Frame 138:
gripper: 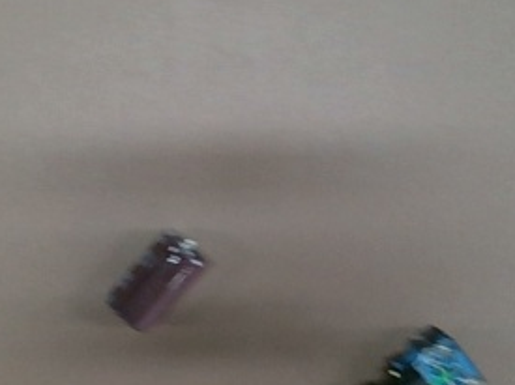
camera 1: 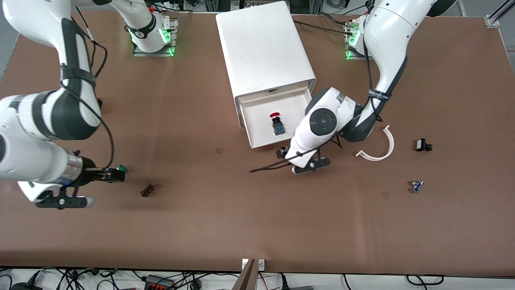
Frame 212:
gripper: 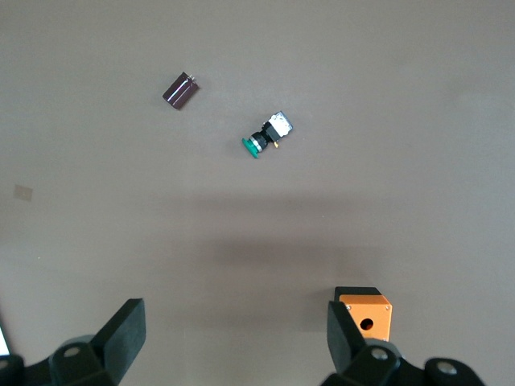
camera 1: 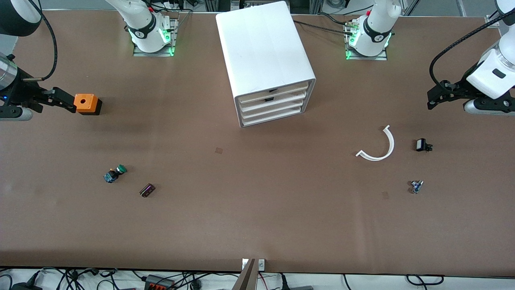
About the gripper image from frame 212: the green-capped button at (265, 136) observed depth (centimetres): 49.1
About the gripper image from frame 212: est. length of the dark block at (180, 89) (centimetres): 5.2
